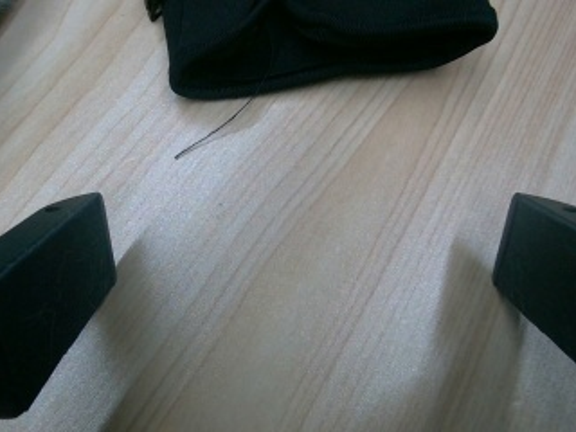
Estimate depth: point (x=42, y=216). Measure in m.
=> It's about 0.067 meters away.
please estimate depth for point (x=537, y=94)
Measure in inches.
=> Its depth is about 4.8 inches.
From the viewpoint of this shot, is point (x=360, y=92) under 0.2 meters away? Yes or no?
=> yes
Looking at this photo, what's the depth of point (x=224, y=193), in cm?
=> Its depth is about 10.5 centimeters.
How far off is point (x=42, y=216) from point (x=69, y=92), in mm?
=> Around 65 millimeters.
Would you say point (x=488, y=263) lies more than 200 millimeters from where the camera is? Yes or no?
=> no
